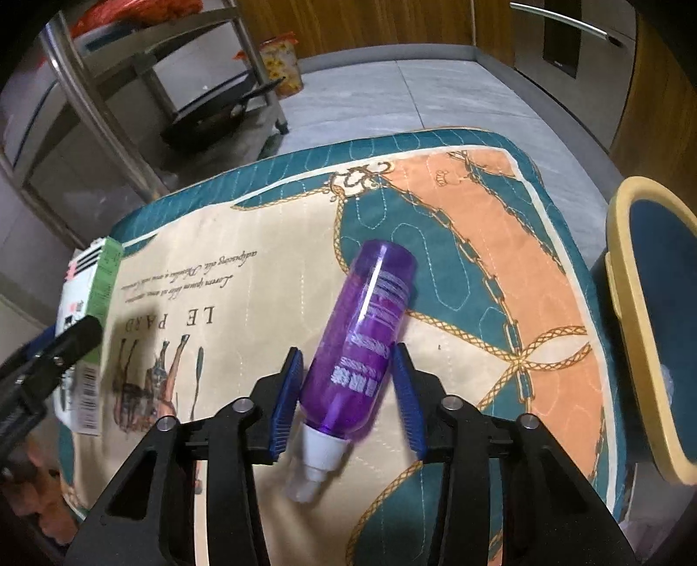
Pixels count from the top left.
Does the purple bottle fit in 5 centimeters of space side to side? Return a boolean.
true
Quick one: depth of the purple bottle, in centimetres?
10.0 centimeters
